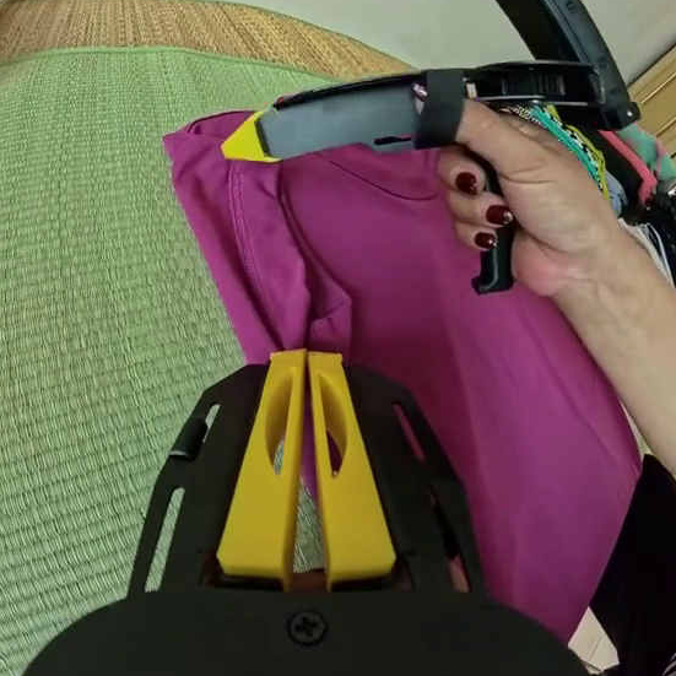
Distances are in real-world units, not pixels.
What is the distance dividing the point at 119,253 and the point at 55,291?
5.2 centimetres

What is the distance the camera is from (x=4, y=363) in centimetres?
13.9

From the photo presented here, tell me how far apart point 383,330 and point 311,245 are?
0.097 meters

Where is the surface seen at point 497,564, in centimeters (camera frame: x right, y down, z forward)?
(15.5, 20.7, 26.0)

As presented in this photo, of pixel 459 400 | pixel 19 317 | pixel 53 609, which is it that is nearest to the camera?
pixel 53 609

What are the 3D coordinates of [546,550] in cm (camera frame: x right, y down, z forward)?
(23.4, 22.3, 29.1)

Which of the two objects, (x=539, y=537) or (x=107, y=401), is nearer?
(x=107, y=401)

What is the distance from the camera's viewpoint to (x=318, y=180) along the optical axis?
0.340 meters

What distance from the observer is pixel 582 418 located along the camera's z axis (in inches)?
16.50

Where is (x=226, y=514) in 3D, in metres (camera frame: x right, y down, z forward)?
(-0.024, 0.038, 0.066)

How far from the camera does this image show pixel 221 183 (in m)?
0.266

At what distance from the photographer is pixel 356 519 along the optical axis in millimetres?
68

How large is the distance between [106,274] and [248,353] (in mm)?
112

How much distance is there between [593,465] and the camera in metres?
0.390

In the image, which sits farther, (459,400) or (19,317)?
(459,400)

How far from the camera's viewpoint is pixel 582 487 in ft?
1.179

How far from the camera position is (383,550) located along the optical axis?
62mm

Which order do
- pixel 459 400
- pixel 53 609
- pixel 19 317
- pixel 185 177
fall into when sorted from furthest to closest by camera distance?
pixel 459 400
pixel 185 177
pixel 19 317
pixel 53 609

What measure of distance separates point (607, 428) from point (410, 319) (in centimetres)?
41.4

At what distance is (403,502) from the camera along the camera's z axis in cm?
7.1

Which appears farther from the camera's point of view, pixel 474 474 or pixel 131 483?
pixel 474 474

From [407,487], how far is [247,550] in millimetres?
39

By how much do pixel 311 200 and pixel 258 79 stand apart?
252 mm
